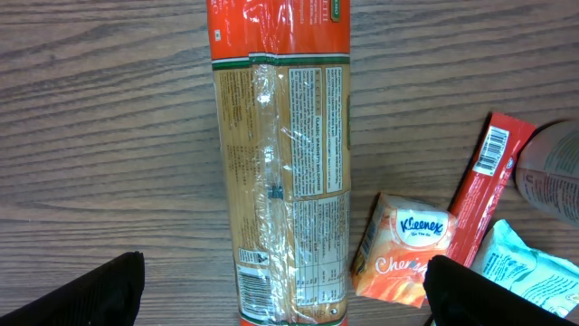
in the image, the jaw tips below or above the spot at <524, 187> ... Below
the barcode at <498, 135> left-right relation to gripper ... Right
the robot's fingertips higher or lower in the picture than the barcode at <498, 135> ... Lower
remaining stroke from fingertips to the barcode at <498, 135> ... 12 cm
